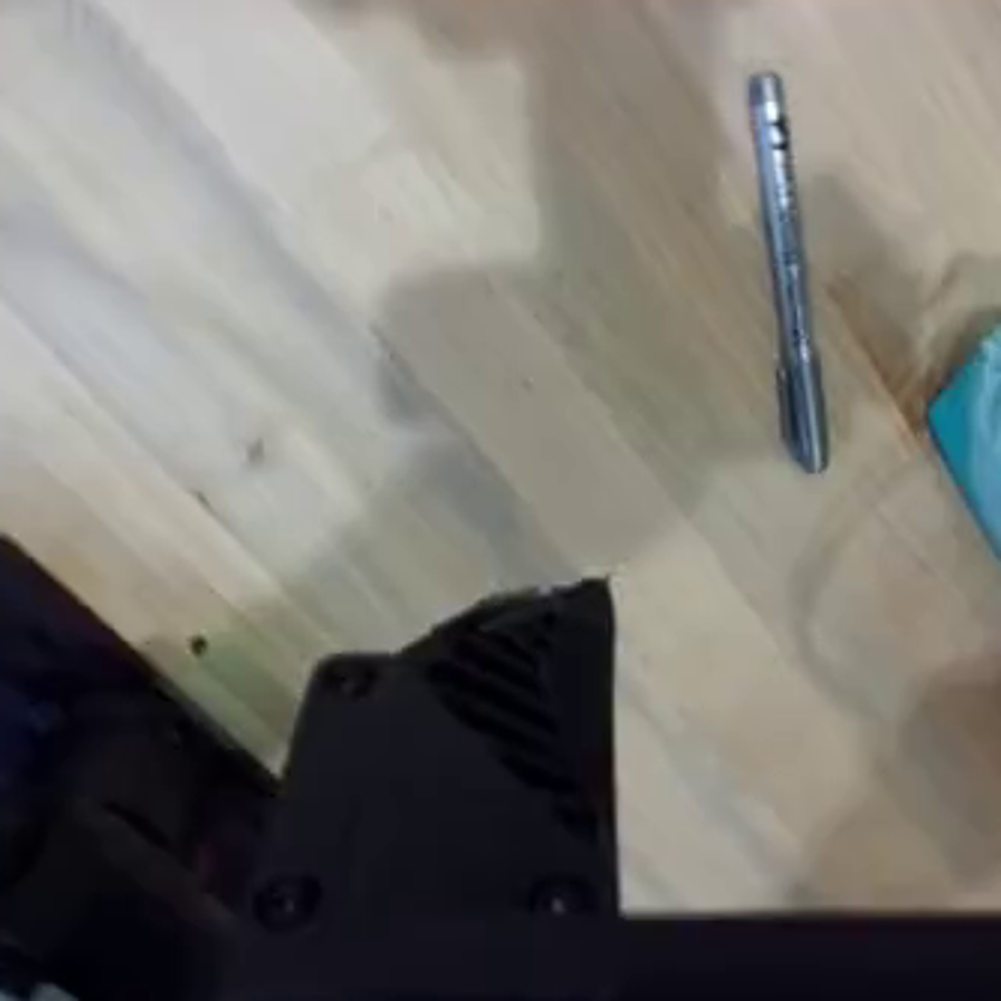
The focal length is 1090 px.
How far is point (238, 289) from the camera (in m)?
0.368
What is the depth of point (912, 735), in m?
0.485
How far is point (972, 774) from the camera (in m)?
0.500
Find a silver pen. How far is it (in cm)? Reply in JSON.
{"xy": [798, 361], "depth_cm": 40.1}
